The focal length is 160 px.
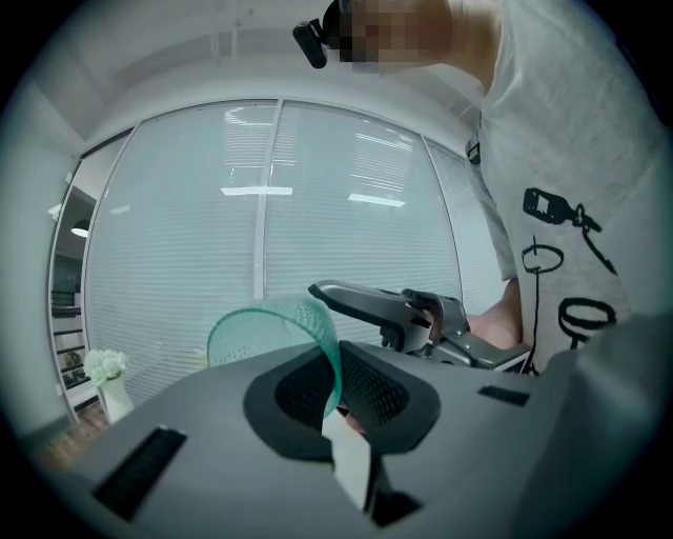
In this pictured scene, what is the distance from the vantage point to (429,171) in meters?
0.939

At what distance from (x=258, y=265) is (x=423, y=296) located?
1.821ft

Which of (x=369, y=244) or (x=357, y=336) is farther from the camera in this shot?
(x=369, y=244)

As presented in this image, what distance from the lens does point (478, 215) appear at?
3.419 feet

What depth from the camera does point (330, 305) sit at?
11.6 cm

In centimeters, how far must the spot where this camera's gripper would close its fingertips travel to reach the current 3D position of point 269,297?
50.9

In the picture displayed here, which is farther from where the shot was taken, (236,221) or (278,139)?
(278,139)

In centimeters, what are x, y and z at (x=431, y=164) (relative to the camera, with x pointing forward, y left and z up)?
(96.4, -72.4, 78.1)

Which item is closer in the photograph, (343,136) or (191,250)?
(191,250)

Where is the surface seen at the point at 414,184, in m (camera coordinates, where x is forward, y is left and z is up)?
(0.862, -0.492, 0.519)

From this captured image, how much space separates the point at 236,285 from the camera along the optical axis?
521 mm

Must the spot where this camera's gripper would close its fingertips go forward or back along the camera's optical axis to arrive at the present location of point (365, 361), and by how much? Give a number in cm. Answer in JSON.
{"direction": "back", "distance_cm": 3.3}

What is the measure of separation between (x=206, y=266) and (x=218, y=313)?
0.180 m

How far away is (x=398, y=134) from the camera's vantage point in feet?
3.058

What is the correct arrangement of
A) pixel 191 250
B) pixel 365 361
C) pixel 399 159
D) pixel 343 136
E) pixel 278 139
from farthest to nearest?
pixel 399 159
pixel 343 136
pixel 278 139
pixel 191 250
pixel 365 361

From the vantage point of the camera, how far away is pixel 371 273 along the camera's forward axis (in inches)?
26.75

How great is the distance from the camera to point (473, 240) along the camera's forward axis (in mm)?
950

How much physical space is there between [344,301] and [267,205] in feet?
2.066

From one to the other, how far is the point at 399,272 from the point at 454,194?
0.880 meters

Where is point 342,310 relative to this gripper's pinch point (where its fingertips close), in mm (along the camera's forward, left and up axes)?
(6, 3, 21)

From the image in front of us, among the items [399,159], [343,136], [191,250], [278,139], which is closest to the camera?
[191,250]

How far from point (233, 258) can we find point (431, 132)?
1.863 meters

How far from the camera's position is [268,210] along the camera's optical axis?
0.598 metres

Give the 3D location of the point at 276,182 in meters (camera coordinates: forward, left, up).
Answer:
(0.624, 0.265, 0.376)

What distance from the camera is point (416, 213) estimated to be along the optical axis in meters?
0.821

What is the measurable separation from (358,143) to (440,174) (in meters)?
0.678

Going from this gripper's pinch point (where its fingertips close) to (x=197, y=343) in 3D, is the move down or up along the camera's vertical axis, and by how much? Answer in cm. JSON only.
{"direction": "down", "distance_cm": 23.1}
